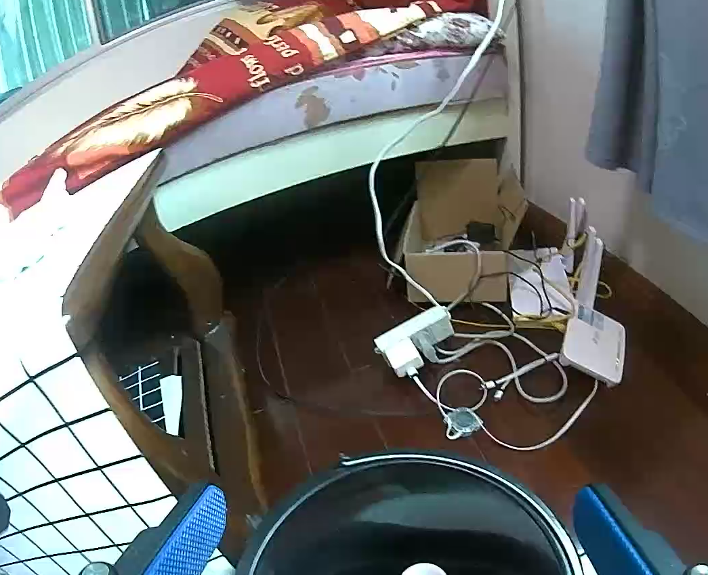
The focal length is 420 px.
How far is the cardboard box at (461, 223) to pixel (547, 408)? Tell me briefly.
Answer: approx 0.51 m
Does this frame include the power strip?
Answer: Yep.
What distance separates pixel (574, 64) from the camera? Tell me briefly.
Answer: Estimated at 0.65 m.
How far does the router lie from the point of view of this shot? Tell me briefly.
Answer: The router sits about 0.60 m away.
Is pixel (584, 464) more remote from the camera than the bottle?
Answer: There isn't a bottle in this view.
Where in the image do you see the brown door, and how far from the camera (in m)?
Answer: No brown door in view, so I can't say.
